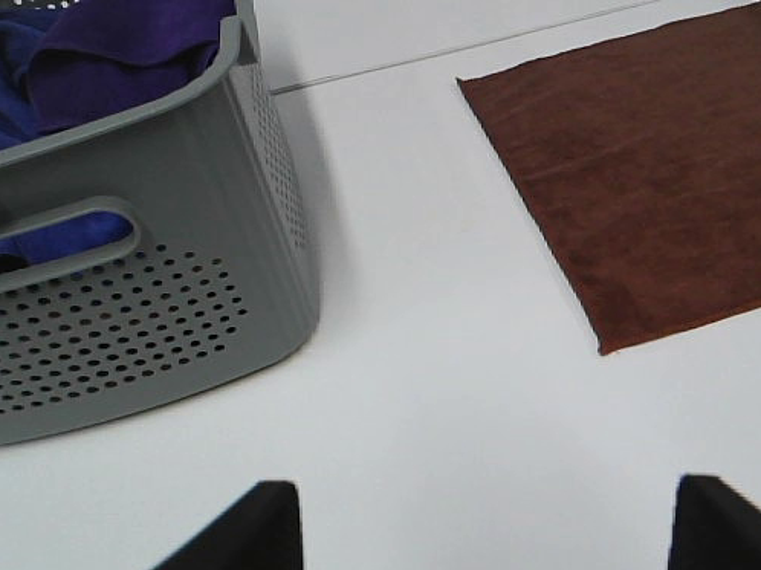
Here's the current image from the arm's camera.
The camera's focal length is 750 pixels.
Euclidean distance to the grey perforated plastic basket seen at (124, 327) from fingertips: 33.8 cm
